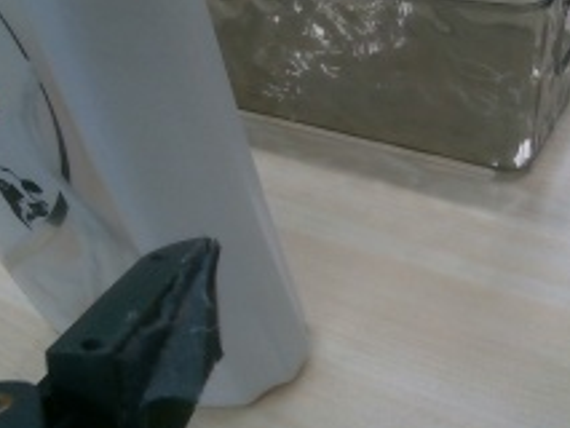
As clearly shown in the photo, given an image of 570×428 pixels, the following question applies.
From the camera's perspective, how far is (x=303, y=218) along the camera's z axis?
0.259 metres

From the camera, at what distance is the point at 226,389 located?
18.3 cm

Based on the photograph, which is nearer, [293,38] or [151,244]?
[151,244]

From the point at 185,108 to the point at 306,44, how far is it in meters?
0.153

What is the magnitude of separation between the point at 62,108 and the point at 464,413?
140 mm

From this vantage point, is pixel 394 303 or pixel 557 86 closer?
pixel 394 303

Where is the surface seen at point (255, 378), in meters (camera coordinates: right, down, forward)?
(-0.009, 0.051, 0.183)

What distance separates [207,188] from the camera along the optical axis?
14.2 cm

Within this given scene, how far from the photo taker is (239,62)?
0.306m

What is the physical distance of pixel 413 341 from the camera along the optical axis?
0.652ft

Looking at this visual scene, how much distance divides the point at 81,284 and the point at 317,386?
0.082 meters

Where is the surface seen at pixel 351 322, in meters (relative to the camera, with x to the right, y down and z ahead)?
(0.025, 0.040, 0.210)

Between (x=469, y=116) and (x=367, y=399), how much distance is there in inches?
5.07

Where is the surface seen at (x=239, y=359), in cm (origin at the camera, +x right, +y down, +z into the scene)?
(-1.3, 4.4, 17.6)

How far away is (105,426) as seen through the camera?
0.224ft

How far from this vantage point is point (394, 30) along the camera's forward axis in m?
0.236

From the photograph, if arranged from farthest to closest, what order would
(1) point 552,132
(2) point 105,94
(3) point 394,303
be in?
(1) point 552,132
(3) point 394,303
(2) point 105,94

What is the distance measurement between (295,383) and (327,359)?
14mm

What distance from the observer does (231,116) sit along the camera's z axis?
0.474ft

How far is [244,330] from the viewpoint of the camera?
170 millimetres

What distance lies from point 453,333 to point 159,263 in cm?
13.7

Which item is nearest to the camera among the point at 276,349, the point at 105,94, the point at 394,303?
the point at 105,94

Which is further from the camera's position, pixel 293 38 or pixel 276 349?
pixel 293 38
